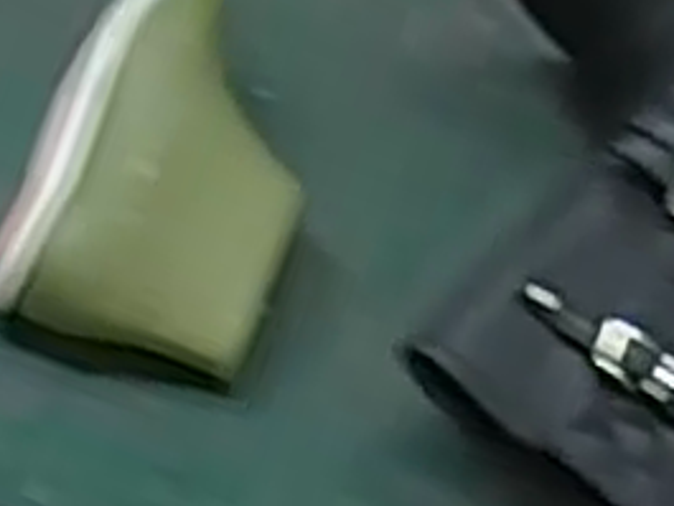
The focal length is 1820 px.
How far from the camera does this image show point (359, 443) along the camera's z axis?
619mm

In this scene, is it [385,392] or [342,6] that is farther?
[342,6]

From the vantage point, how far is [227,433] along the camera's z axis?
618 mm

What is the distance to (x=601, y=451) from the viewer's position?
1.878 feet

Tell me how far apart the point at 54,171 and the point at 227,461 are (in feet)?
0.379

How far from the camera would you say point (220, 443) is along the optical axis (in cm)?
61.5

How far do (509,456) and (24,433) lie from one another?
161mm

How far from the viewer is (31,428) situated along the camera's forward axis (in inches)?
23.89

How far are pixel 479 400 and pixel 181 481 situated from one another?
105mm

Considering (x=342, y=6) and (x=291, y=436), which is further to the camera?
(x=342, y=6)

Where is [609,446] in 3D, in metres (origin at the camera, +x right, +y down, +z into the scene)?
(0.085, 0.060, 0.573)

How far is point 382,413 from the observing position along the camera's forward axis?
0.626 meters

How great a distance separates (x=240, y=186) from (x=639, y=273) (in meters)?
0.138

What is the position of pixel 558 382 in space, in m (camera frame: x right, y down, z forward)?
(0.070, 0.041, 0.579)

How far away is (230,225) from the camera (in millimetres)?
617

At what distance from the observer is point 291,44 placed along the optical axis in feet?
2.403

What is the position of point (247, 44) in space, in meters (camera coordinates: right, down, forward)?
(-0.036, -0.084, 0.732)

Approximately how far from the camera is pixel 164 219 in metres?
0.613

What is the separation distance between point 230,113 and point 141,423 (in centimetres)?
11.4

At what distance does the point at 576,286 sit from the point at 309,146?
0.148m
